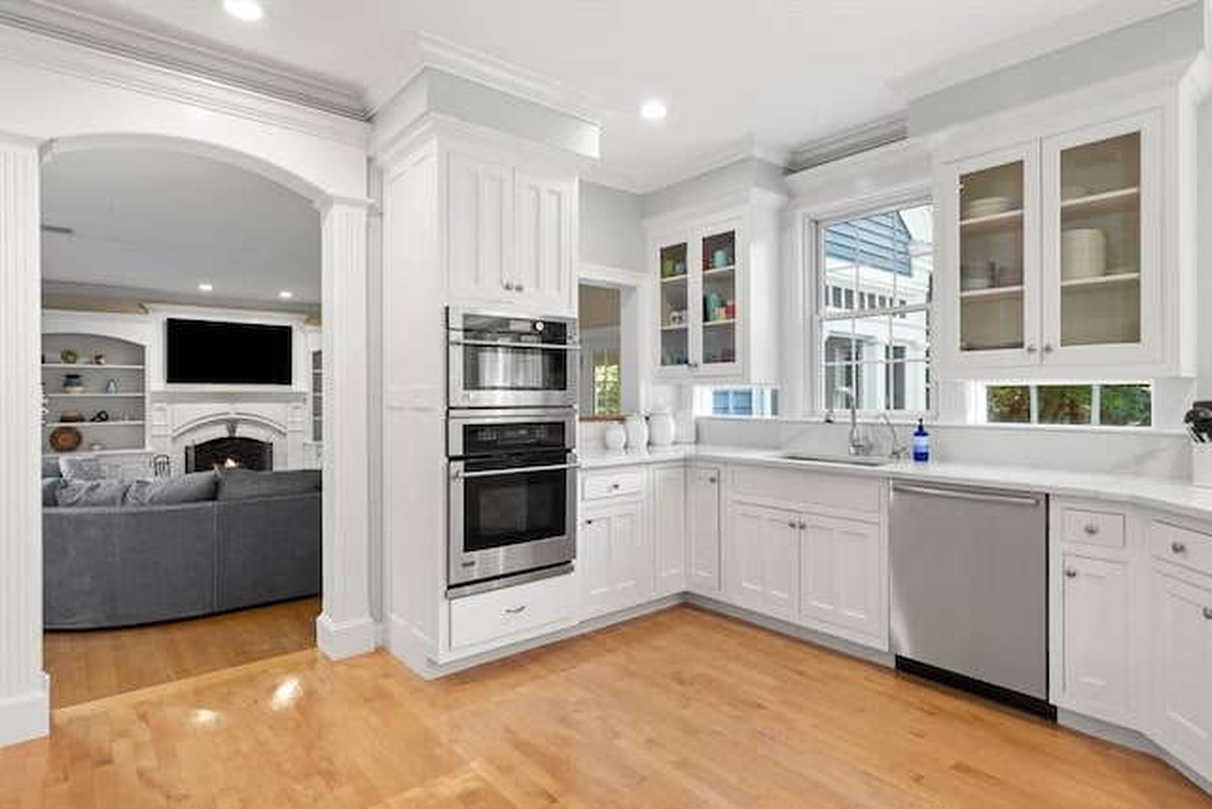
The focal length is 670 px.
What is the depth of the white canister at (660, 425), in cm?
453.9
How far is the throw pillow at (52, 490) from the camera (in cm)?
401.6
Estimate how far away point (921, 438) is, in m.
3.45
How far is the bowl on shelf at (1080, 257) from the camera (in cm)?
277.1
